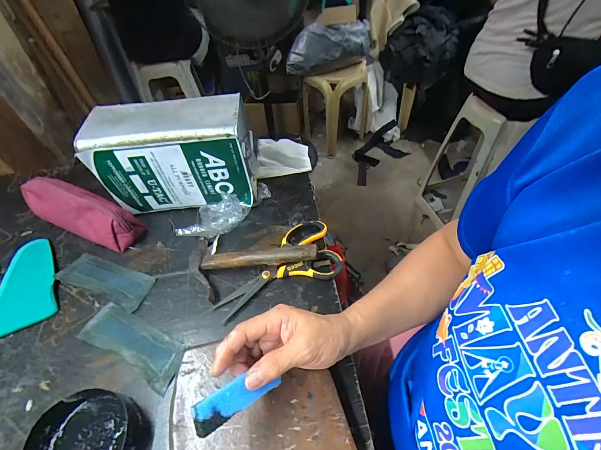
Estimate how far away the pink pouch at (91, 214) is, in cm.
50.0
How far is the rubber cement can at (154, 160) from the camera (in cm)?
49.8
